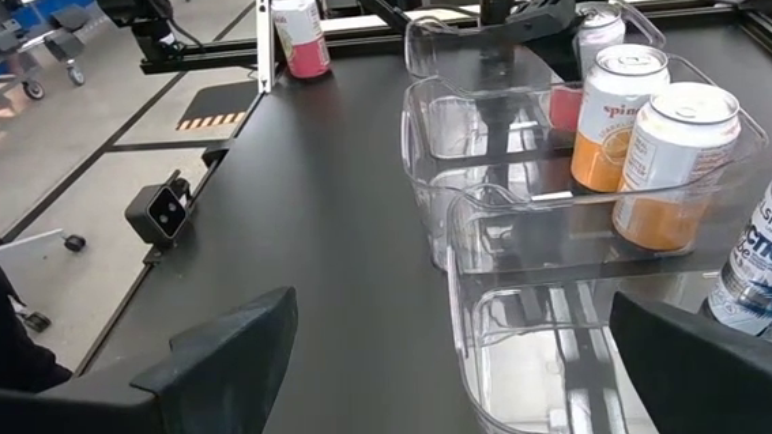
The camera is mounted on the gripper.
- In this image, which is closer: the small black clamp block at 157,211 or the pink can at 293,0? Answer in a sentence.
- Of the small black clamp block at 157,211 and the pink can at 293,0, the lower depth value goes to the small black clamp block.
- In this image, is the small black clamp block at 157,211 narrower than 2.4 cm?
- No
- What's the range from the camera to the orange can at 628,75? Answer in a sentence.
- The z-distance from the camera to the orange can at 628,75 is 34.6 cm.
